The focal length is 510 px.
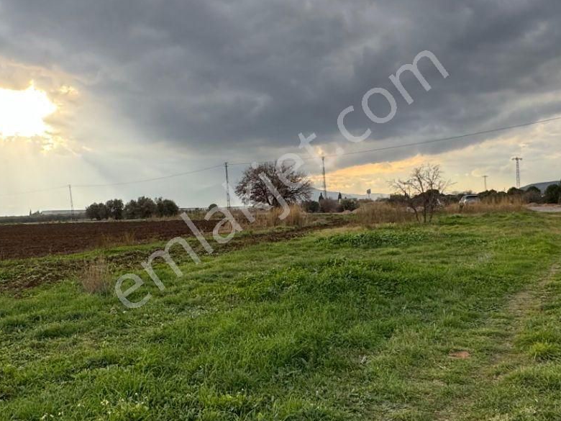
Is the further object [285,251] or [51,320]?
[285,251]

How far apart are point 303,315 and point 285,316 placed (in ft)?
0.87

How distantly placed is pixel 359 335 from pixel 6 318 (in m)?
5.70

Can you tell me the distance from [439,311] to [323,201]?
42.8m

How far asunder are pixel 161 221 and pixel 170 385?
4789 centimetres

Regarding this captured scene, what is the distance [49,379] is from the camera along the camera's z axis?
5.52 m

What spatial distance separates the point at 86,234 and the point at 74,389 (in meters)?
34.0

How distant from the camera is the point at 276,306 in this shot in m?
7.75

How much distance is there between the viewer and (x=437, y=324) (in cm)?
710

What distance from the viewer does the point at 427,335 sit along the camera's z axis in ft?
21.8

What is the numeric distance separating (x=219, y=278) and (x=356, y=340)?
5445mm

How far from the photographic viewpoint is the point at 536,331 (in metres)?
6.49

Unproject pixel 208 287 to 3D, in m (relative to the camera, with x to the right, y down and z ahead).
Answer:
(-1.39, 1.53, 10.20)

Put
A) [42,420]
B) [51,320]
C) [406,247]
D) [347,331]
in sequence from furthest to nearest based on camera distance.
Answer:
1. [406,247]
2. [51,320]
3. [347,331]
4. [42,420]

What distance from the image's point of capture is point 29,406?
4606mm

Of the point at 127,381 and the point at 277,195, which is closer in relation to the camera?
the point at 127,381

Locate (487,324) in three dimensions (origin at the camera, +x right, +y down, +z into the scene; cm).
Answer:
(292, 161, 716)

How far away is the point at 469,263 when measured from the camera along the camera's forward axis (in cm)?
1214

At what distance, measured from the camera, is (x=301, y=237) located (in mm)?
23284

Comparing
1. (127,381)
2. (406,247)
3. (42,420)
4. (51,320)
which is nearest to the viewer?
(42,420)

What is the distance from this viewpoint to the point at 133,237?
29348mm

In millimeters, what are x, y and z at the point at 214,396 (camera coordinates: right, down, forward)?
(-586, 1698, 4726)
